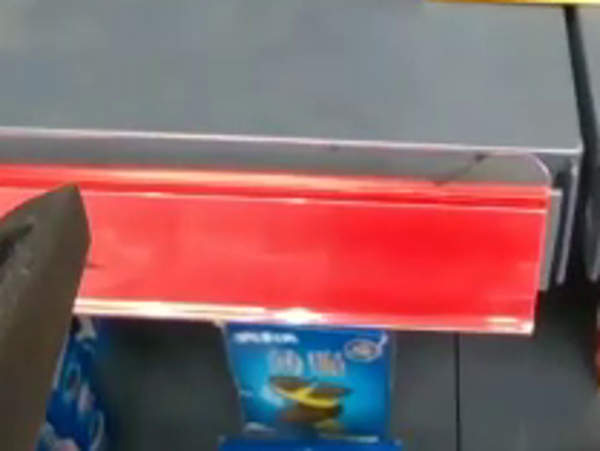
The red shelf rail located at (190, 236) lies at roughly 240 mm from the camera.
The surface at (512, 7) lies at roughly 267 mm from the camera.
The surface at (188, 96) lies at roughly 248 mm from the camera.
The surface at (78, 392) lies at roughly 587 mm from the camera.
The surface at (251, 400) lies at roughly 584 mm from the camera.
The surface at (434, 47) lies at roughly 256 mm from the camera.
